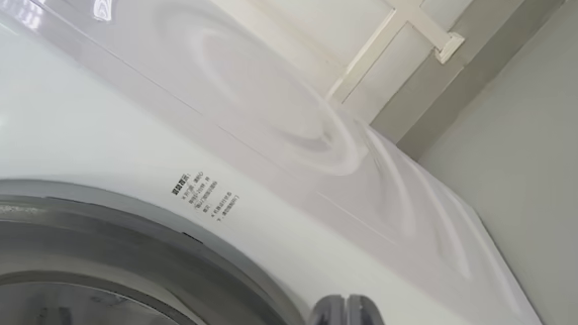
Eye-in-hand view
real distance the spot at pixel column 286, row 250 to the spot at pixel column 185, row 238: 8.3 cm.
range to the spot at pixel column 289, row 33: 115.3 cm.
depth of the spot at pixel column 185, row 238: 38.0 cm.
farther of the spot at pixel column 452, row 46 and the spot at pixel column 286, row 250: The spot at pixel column 452, row 46.
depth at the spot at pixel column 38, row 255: 39.0 cm.
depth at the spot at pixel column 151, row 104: 37.0 cm.
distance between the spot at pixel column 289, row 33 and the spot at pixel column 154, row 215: 84.2 cm.
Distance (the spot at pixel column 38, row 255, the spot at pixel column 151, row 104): 15.0 cm.
